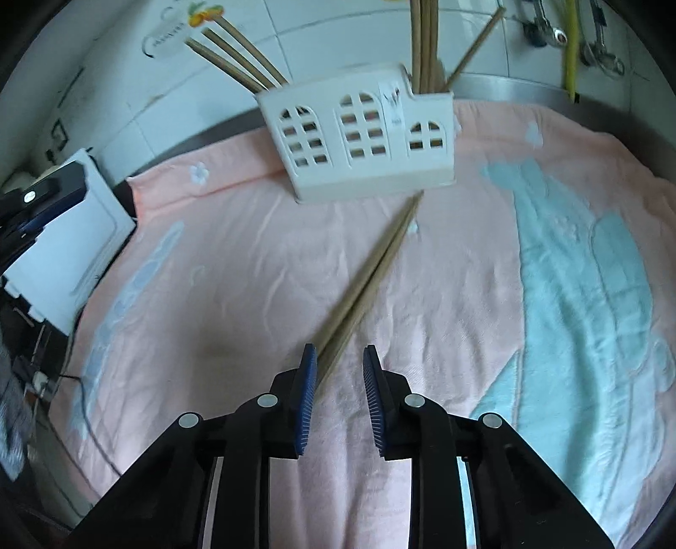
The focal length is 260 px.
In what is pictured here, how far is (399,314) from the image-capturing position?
0.574 ft

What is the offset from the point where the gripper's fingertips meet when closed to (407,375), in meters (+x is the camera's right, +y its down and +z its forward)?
(0.042, 0.017, 0.018)

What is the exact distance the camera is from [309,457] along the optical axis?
0.13m

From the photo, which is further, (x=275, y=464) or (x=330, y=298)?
(x=330, y=298)

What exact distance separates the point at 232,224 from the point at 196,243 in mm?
60

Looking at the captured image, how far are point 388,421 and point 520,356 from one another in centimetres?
11.8

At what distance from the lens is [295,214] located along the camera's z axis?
286 millimetres

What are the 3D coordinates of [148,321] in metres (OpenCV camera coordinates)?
(-0.216, 0.039, 0.241)

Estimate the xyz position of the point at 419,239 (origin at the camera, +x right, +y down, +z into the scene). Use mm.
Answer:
(72, -42, 217)

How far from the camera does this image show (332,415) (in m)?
0.14

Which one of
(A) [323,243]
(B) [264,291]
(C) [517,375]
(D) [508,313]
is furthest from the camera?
(A) [323,243]

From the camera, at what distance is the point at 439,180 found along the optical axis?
255 mm

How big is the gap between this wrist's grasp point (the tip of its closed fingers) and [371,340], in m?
0.04

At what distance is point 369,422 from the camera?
136 mm

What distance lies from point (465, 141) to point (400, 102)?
0.17 m

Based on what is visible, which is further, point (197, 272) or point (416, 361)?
point (197, 272)

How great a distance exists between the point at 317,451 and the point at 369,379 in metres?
0.07

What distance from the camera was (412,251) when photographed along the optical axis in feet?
0.69

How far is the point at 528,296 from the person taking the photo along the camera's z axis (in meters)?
0.15

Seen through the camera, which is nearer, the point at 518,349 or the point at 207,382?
the point at 518,349

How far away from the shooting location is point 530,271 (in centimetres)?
16.6

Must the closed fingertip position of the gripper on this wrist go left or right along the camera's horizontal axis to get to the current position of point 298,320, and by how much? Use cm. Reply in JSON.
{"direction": "left", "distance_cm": 3.0}

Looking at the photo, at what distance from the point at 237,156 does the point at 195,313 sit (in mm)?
271

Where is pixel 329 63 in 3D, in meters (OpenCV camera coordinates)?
(-0.010, -0.320, 0.269)

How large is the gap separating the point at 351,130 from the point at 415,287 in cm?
16.2

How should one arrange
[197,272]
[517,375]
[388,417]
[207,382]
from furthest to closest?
[197,272] > [207,382] > [517,375] > [388,417]

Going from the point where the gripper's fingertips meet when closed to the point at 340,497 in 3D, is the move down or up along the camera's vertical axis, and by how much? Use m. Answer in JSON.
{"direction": "down", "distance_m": 0.079}
